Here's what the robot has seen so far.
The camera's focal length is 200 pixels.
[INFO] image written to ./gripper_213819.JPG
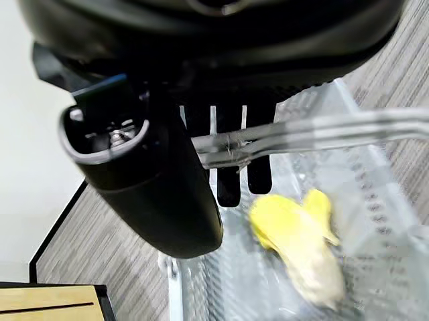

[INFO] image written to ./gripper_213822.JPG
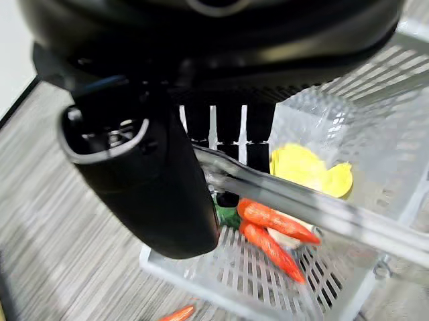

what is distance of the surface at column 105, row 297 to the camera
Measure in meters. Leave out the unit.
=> 0.723
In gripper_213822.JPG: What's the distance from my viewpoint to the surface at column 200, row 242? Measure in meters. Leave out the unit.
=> 0.084
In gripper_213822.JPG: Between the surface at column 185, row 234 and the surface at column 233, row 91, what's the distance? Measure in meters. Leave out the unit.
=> 0.054
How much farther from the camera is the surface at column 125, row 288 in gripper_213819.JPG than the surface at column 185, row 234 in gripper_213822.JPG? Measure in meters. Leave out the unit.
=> 0.929
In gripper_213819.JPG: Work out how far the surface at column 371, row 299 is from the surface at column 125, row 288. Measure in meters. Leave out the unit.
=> 1.085
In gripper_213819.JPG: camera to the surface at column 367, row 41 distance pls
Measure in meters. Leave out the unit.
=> 0.048
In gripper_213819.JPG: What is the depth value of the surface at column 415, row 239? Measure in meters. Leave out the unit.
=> 0.194
